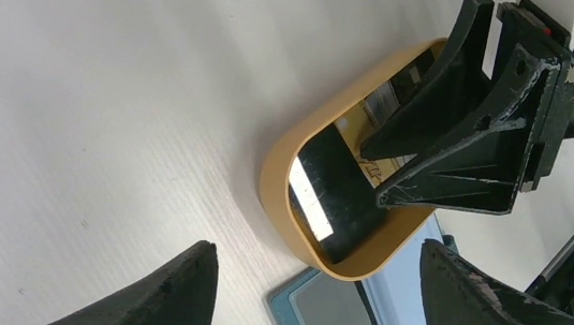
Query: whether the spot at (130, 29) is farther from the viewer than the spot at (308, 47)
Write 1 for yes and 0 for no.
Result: 0
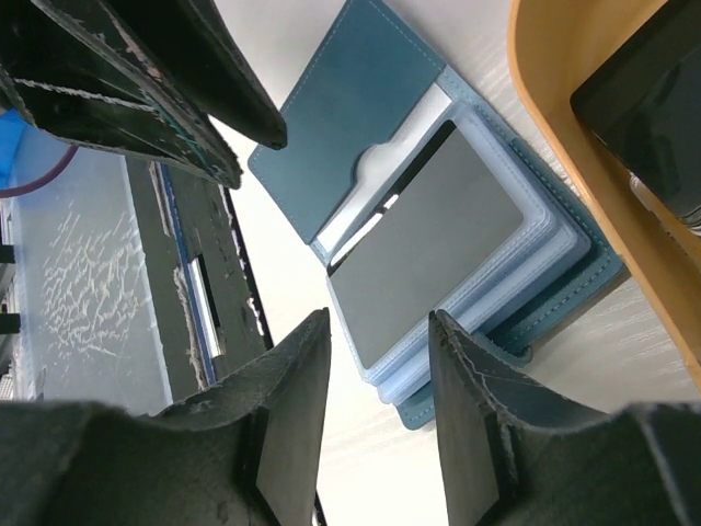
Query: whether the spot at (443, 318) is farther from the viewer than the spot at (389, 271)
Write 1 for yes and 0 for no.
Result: 0
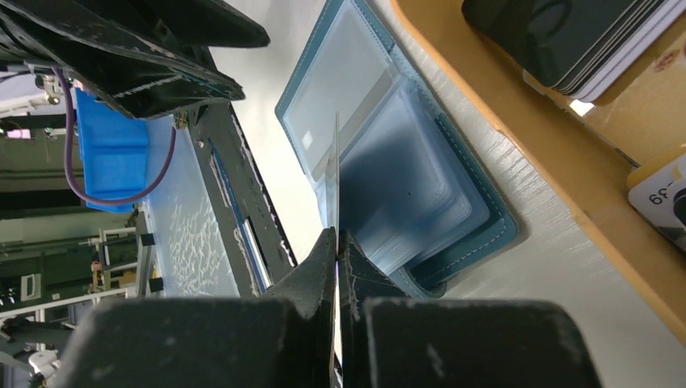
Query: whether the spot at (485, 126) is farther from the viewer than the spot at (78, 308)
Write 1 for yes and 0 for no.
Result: 0
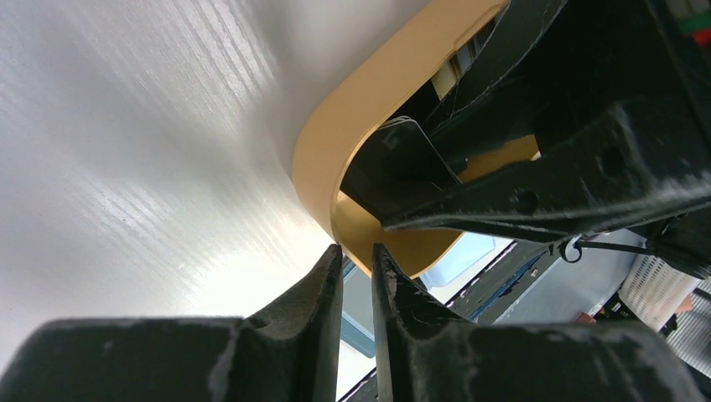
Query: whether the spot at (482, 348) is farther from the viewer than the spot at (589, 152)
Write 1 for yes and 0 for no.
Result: 0
